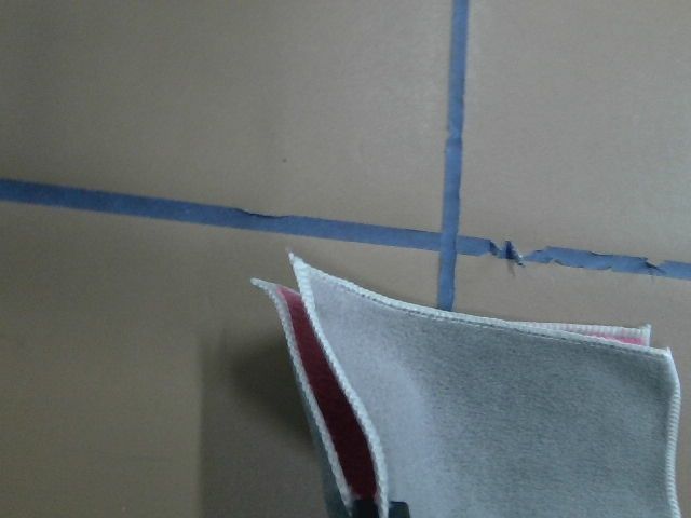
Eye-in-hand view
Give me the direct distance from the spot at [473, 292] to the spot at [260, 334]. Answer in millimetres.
120 mm.
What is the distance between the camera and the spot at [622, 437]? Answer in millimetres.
280 mm.
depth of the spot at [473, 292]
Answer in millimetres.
284 mm.
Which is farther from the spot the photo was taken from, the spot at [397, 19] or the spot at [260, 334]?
The spot at [397, 19].
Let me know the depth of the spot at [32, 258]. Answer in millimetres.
247 mm.
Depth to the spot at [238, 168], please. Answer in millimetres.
273 mm.
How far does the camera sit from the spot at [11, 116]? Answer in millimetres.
256 mm.
